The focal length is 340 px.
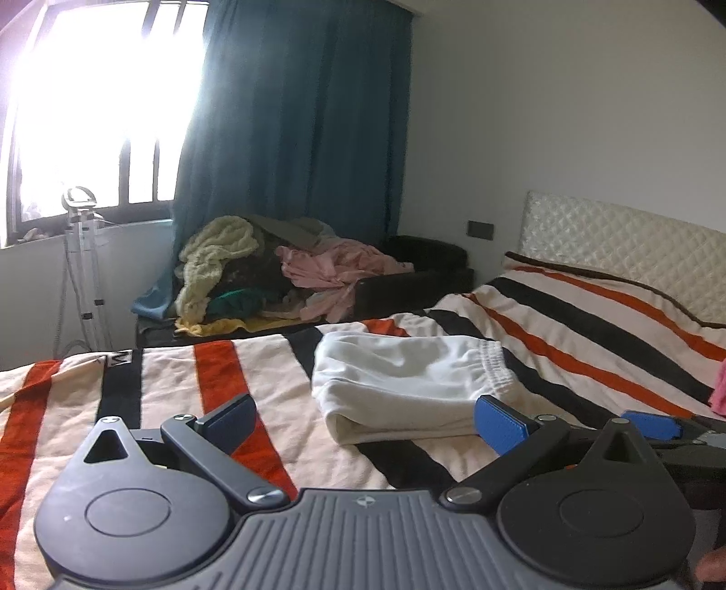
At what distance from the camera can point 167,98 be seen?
142.5cm

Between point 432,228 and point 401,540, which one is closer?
point 401,540

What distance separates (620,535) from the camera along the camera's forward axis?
0.040 metres

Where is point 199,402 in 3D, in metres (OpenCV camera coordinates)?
(-0.310, 0.156, 0.576)

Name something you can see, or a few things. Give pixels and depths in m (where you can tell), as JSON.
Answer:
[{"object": "white tripod stand", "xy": [84, 258], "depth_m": 1.221}, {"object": "elastic waistband", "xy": [408, 386]}, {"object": "teal curtain", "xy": [295, 113], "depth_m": 1.712}, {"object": "bright barred window", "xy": [91, 100]}, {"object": "quilted cream headboard", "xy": [625, 240], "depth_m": 1.050}]

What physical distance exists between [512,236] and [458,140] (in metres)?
0.697

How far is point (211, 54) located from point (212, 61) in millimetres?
57

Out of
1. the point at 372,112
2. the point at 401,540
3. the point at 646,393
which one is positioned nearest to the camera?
the point at 401,540

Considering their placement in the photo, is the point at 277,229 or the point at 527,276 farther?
the point at 277,229

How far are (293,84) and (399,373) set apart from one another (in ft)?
6.121

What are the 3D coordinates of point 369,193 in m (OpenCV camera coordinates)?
(0.024, -0.811, 2.117)

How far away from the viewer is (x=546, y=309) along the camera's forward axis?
1040 millimetres

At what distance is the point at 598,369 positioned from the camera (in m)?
0.757

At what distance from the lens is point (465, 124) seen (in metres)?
1.681

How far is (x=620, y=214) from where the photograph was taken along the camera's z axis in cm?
106.0

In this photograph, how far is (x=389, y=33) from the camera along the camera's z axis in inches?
71.85

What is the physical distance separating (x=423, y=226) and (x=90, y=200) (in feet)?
6.416

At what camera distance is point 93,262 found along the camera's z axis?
4.175 feet
